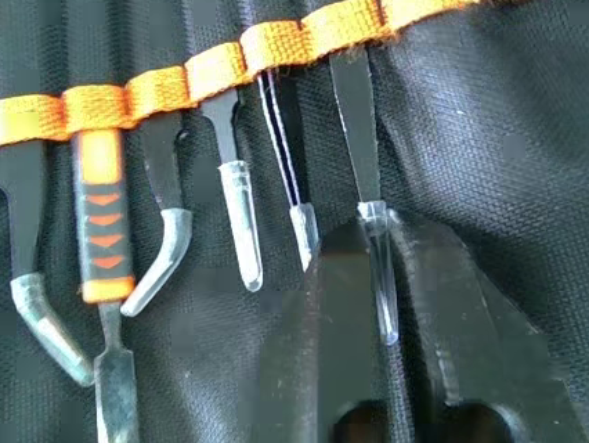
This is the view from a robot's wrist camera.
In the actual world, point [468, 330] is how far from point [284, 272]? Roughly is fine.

4 centimetres

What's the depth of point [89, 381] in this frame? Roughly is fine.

10 centimetres

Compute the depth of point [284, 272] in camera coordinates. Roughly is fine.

10 centimetres

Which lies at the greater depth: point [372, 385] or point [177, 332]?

Point [177, 332]

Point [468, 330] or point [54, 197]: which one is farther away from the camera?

Point [54, 197]

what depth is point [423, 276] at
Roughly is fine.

7 centimetres

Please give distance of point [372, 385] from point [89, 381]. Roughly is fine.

6 centimetres

